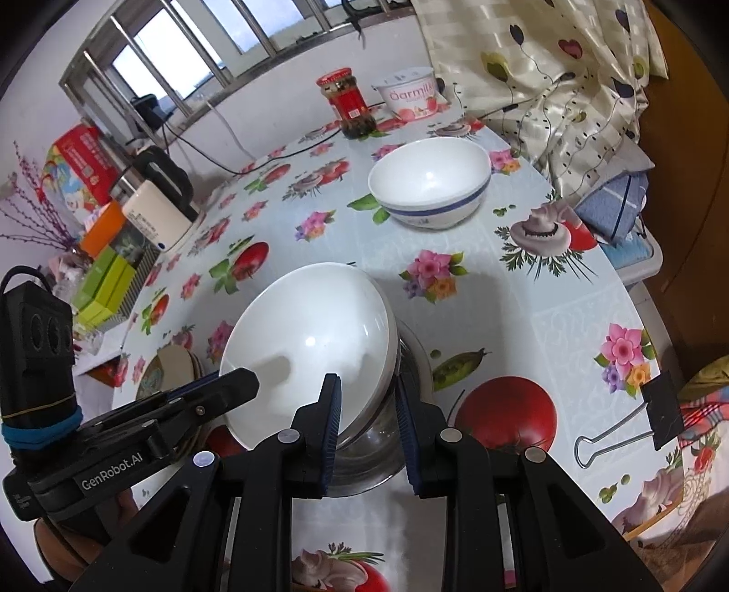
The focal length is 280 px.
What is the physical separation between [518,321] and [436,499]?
0.445 ft

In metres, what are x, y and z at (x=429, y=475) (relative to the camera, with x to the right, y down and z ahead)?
(0.018, 0.046, 0.067)

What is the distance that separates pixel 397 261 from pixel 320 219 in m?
0.140

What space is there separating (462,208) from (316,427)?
7.44 inches

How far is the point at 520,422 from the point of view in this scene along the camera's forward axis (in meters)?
0.148

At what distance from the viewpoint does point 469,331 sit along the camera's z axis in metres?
0.194

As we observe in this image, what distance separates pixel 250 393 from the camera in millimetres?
141

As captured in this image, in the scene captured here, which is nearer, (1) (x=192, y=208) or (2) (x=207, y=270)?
(2) (x=207, y=270)

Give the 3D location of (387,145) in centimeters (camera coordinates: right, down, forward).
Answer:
(3.7, -26.1, 38.8)

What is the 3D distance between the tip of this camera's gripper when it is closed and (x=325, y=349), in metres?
0.054

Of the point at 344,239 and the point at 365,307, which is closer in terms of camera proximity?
the point at 365,307

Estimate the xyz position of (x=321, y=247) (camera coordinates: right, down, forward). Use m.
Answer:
(-0.048, -0.070, 0.308)

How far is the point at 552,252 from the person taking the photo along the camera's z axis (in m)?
0.194

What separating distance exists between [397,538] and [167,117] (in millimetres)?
969

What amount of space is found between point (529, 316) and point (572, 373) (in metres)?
0.054

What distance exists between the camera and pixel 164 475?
0.231 metres

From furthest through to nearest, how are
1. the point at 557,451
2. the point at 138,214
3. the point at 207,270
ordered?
the point at 138,214
the point at 207,270
the point at 557,451

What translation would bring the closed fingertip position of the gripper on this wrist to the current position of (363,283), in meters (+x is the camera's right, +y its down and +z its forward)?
(-0.001, -0.050, 0.017)

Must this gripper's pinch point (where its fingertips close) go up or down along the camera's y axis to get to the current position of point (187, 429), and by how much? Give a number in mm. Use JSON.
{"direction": "down", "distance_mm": 20}

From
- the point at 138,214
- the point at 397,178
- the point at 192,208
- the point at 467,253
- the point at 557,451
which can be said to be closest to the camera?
the point at 557,451

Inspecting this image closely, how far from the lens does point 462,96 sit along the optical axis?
1.432ft

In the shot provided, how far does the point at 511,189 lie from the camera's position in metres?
0.246

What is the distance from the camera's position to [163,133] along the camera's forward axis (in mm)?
521

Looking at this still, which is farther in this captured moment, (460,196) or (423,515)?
(460,196)

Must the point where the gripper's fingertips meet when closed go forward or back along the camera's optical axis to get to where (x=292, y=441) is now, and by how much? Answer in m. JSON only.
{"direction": "back", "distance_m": 0.055}

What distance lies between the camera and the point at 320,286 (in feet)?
0.552

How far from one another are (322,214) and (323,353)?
0.228m
